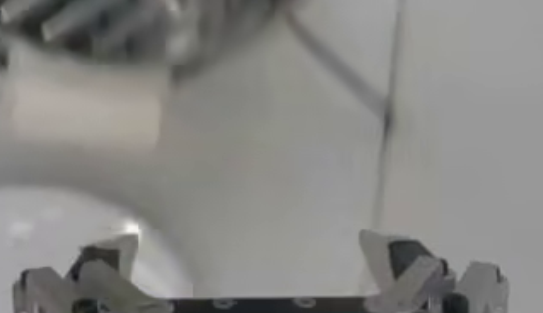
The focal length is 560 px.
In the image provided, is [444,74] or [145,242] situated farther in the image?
[444,74]

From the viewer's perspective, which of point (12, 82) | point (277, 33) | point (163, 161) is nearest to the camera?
point (12, 82)

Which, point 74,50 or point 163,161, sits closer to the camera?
point 74,50

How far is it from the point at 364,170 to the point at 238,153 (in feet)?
0.474

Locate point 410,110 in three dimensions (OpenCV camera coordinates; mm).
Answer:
(151, -51, 629)

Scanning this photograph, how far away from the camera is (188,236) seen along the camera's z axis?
516mm

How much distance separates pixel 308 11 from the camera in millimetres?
579

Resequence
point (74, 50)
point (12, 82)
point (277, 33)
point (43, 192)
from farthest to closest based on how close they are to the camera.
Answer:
point (277, 33) → point (43, 192) → point (74, 50) → point (12, 82)

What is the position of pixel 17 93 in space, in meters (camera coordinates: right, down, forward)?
(-0.128, -0.032, 0.273)

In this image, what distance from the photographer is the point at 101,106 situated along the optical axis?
0.968ft

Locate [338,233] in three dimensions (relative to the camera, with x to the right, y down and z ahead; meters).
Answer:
(0.067, 0.077, 0.587)

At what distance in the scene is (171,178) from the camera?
510 mm

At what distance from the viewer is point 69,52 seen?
33.1cm

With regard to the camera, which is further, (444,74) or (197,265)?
(444,74)

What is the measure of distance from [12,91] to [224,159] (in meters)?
0.275

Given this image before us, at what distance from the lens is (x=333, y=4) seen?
0.591 m

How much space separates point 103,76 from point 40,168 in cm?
20.6

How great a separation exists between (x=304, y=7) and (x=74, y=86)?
344 mm

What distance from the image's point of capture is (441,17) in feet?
2.142

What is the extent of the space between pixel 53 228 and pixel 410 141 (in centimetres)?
38.0

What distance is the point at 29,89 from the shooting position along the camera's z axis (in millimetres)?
275

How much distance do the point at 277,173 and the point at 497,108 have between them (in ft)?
0.985

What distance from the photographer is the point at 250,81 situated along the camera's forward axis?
0.547m
